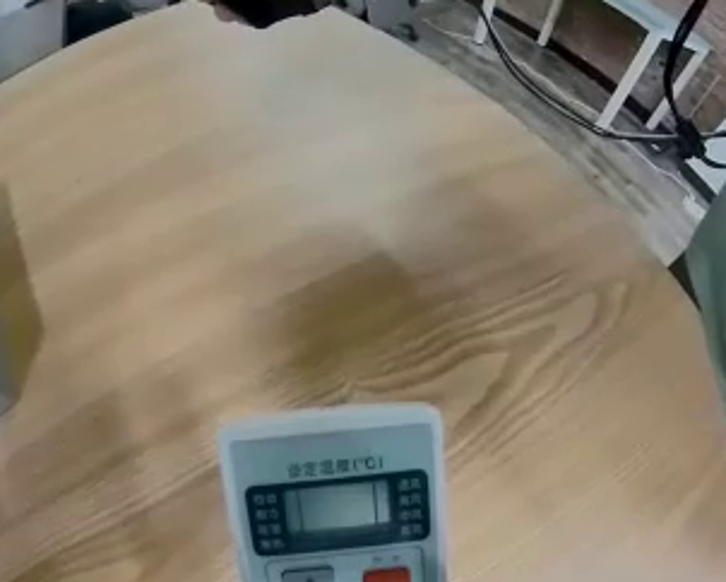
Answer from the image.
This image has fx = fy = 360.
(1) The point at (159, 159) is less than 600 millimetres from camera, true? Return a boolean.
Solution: True
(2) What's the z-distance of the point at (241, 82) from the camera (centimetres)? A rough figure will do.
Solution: 41 centimetres.
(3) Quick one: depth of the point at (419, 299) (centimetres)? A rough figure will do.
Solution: 26 centimetres.
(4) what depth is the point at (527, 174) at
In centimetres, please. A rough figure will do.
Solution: 36 centimetres.
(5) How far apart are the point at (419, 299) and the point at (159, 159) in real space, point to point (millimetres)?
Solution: 273 millimetres.
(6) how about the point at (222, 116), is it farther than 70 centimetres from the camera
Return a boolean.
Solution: False
